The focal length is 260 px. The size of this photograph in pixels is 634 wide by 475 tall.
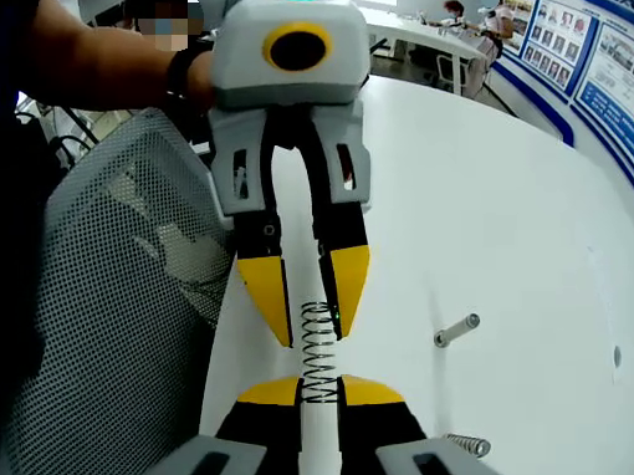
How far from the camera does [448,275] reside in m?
0.25

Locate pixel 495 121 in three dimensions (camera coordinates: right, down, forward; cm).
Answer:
(44.5, -30.2, 50.4)

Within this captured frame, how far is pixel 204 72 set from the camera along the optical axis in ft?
0.46

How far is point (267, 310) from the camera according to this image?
0.12 meters

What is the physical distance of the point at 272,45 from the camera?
8.3 centimetres

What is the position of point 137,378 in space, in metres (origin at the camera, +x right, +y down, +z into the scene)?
(-0.146, 0.110, 0.152)

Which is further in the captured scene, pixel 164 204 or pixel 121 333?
pixel 164 204

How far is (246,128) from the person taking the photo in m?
0.12

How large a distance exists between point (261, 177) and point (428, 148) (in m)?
0.35

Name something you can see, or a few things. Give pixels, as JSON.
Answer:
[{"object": "spring", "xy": [317, 350]}]

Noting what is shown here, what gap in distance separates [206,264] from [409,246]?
214mm

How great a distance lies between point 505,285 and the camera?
246 mm

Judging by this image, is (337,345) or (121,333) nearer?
(121,333)

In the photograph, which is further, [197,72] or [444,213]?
[444,213]

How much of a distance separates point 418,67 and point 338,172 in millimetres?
2587

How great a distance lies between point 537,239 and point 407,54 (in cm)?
250.2

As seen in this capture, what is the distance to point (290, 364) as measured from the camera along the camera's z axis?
0.20 meters

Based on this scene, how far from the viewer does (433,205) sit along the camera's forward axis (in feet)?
1.01
